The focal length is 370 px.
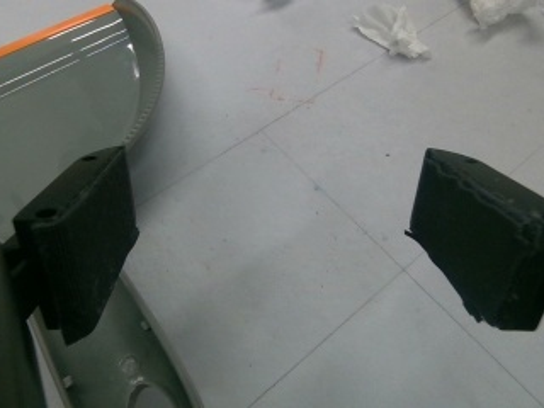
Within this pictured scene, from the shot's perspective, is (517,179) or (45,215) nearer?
(45,215)

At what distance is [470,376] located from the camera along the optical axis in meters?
0.134

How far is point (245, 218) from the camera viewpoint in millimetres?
162

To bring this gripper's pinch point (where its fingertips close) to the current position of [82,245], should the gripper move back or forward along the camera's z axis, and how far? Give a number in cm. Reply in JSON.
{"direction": "back", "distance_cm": 3.4}

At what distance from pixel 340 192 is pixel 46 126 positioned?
15.2 centimetres

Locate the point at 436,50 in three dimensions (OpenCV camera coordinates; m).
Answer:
(0.094, -0.088, 0.216)

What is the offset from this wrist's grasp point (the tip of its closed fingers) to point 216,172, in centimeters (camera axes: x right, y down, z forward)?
(-2.5, -1.0, 6.6)

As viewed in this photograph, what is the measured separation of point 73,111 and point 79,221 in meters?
0.143

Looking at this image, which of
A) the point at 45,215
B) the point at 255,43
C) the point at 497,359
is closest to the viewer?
the point at 45,215

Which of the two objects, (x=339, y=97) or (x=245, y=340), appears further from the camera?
(x=339, y=97)

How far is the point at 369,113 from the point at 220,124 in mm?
77

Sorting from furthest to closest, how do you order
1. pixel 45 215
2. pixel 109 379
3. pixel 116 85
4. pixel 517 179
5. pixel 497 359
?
pixel 116 85 > pixel 517 179 > pixel 497 359 > pixel 109 379 > pixel 45 215

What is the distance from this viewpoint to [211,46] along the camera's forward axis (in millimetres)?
216

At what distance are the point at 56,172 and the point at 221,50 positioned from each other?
11.4 cm

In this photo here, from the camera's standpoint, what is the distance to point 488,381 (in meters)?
0.133

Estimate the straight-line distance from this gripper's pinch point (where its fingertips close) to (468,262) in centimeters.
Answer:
5.4

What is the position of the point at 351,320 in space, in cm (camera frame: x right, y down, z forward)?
(3.0, 4.4, 14.2)

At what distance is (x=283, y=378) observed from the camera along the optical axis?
0.132 m

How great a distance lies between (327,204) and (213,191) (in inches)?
2.04

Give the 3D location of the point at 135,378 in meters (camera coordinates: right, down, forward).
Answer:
(-0.040, 0.051, 0.106)

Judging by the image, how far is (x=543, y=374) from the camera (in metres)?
0.134

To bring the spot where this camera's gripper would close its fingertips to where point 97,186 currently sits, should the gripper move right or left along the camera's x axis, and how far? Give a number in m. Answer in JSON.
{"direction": "left", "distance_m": 0.038}

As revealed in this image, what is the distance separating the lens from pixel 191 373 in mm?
132

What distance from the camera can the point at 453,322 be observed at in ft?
0.468

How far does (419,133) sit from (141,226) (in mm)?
140

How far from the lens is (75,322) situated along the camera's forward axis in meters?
0.075

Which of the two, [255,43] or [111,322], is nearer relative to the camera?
[111,322]
